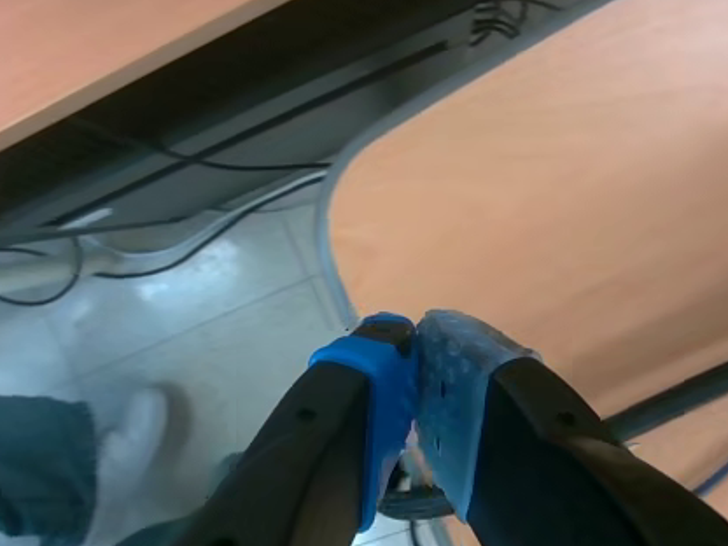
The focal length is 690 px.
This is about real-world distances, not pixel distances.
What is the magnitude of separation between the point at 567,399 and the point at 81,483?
42.19 inches

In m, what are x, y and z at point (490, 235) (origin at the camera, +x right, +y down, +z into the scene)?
(0.062, -0.018, 0.338)

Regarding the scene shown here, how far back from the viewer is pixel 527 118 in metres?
0.330

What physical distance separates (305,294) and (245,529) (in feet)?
3.490

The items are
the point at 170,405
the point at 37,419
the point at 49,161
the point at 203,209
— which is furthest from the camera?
the point at 170,405

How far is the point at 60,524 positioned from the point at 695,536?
1.105 meters

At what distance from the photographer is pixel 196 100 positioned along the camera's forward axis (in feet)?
1.729

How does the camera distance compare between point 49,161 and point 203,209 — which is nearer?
point 49,161

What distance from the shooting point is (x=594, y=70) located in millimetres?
325

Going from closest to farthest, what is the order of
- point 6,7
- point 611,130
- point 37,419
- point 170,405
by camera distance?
point 611,130, point 6,7, point 37,419, point 170,405

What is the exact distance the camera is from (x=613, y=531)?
0.071 m

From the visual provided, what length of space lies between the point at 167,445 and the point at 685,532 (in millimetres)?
1213

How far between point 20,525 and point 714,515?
3.483 ft

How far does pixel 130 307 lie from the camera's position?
1.163m

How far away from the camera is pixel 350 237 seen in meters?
0.347

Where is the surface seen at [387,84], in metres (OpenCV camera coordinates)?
(0.021, -0.172, 0.645)

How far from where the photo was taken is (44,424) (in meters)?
0.982

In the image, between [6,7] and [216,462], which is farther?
[216,462]

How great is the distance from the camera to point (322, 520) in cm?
8.3

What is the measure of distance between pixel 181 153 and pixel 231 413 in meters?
0.686

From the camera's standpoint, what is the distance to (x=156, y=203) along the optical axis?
31.74 inches

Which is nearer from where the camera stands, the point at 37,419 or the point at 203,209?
the point at 37,419

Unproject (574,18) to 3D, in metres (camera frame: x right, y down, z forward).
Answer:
(0.097, -0.117, 0.325)
